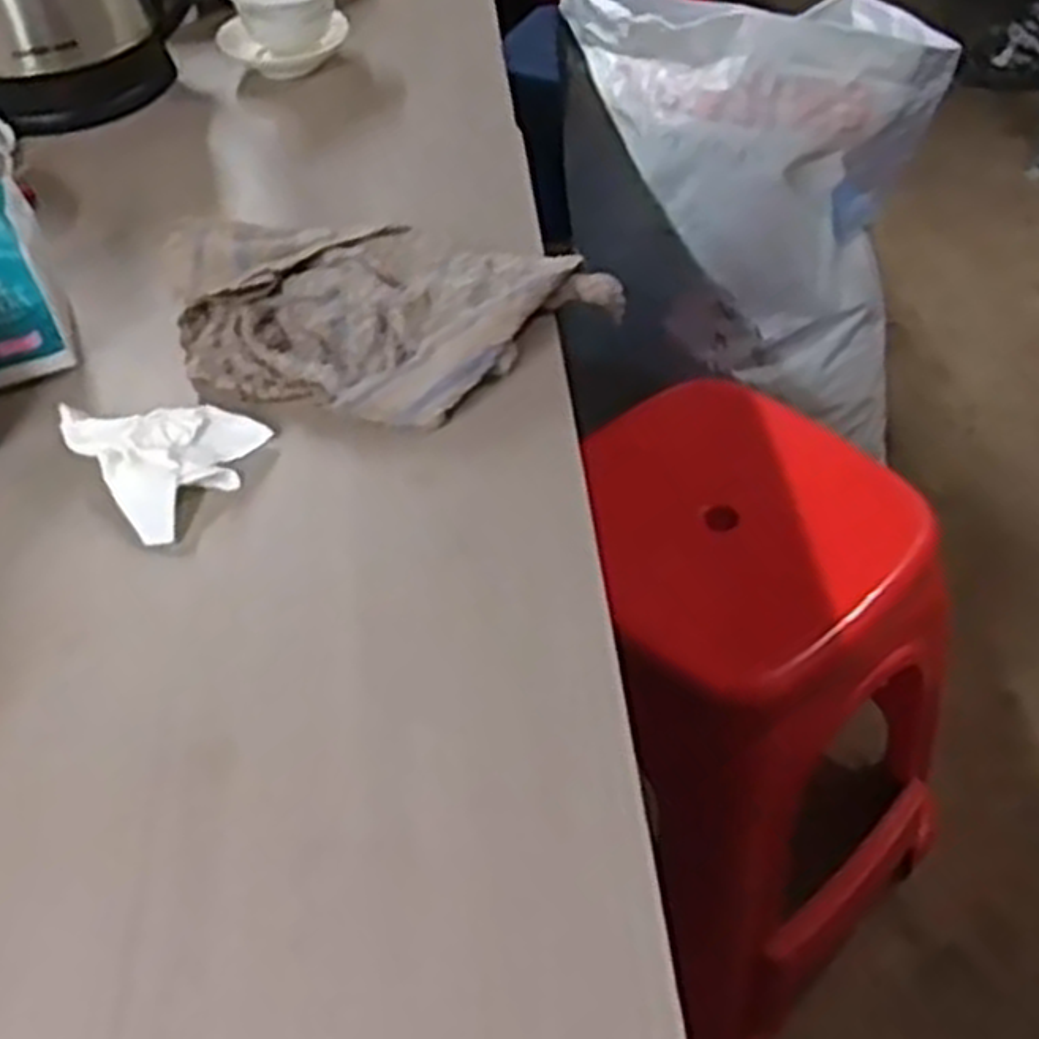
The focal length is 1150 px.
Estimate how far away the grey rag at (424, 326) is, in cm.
62.7
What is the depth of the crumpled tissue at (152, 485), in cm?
57.7
